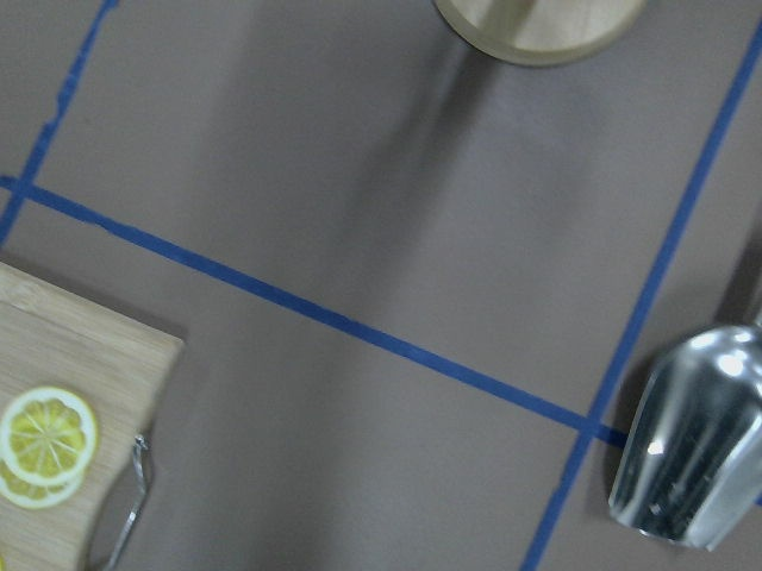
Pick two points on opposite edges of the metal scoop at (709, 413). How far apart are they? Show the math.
Real span: about 14.0 cm
Opposite edges: (670, 542), (737, 326)
Span in pixels = sqrt((737 - 670)^2 + (542 - 326)^2) = 226 px
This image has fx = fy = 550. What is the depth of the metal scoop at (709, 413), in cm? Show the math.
Depth = focal length * real span / span in pixels = 550 * 14.0 / 226 = 34.1 cm
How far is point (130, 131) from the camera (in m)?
0.358
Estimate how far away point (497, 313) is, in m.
0.358
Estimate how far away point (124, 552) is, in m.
0.352
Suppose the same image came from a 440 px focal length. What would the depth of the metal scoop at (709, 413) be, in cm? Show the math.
Depth = focal length * real span / span in pixels = 440 * 14.0 / 226 = 27.3 cm
